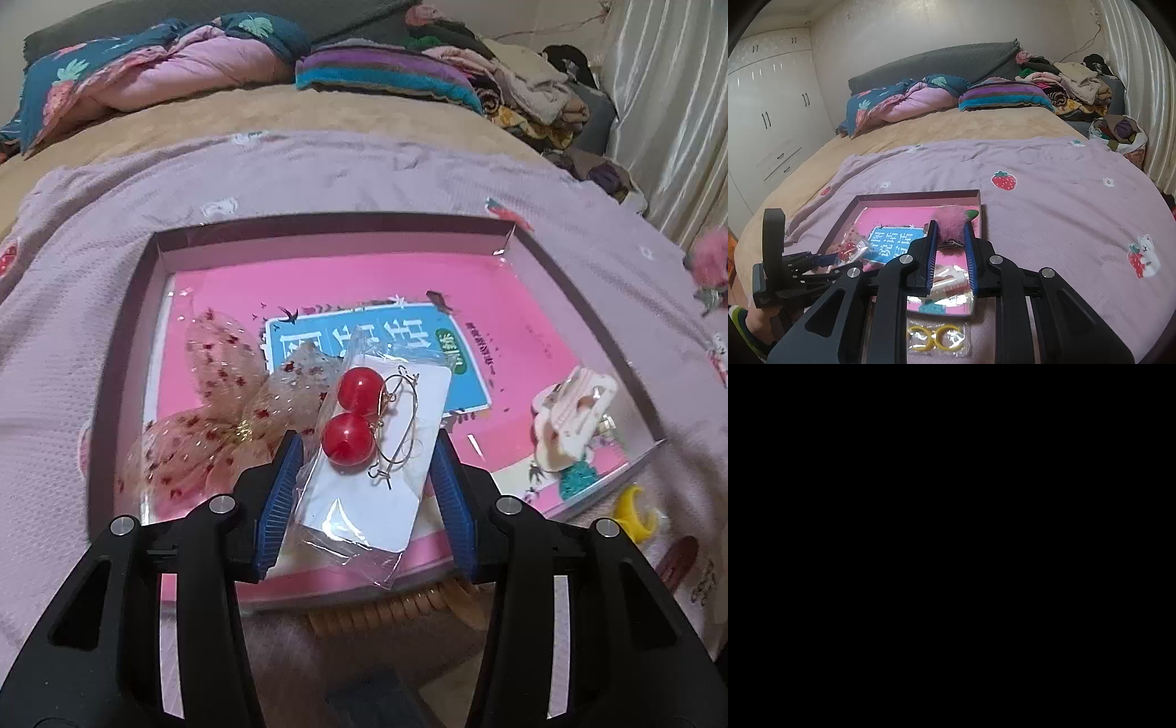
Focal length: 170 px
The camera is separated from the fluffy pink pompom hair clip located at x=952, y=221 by 127 mm.
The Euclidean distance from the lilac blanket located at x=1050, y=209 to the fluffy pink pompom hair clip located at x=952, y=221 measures 236 mm.
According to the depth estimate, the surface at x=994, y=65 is 1479 mm from the camera.
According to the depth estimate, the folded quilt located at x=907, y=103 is 1114 mm from the camera.
